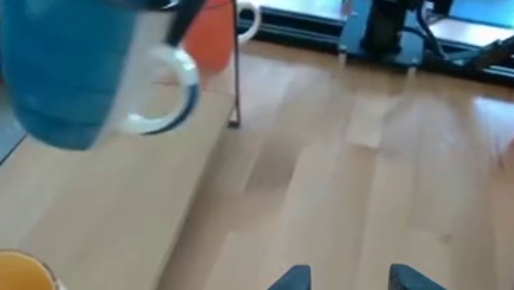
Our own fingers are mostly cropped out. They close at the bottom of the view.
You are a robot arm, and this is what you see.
[request] sideways offset the blue mug at (x=81, y=45) vs gripper
A) left 13.1 centimetres B) right 13.1 centimetres
[reply] A) left 13.1 centimetres
[request] What's the depth to the blue mug at (x=81, y=45)?
A) 23.7 centimetres B) 7.4 centimetres C) 4.2 centimetres D) 13.3 centimetres
[reply] A) 23.7 centimetres
[request] Gripper-frame vertical error to the blue mug at (x=81, y=45)?
A) up 5.4 centimetres B) down 5.4 centimetres
[reply] A) up 5.4 centimetres
